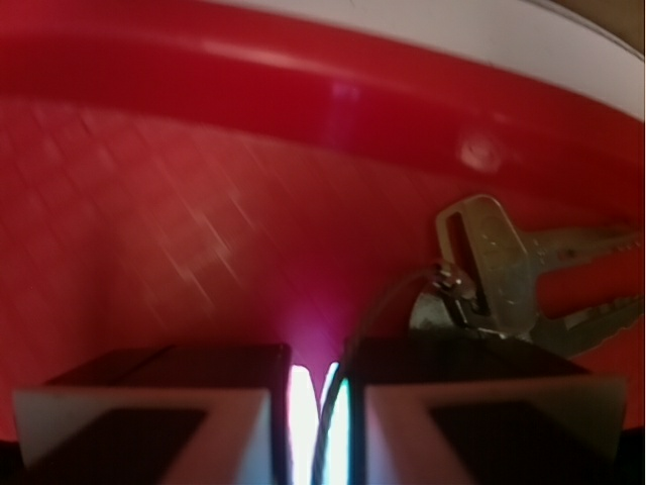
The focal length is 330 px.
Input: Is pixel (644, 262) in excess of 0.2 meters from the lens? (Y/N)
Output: N
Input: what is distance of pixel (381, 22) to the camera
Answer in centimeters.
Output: 8.3
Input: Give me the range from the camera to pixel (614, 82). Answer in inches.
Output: 3.6
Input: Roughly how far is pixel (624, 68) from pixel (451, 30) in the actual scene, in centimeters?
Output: 6.4
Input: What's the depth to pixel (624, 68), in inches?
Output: 3.6
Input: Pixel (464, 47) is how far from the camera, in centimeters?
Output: 8.6
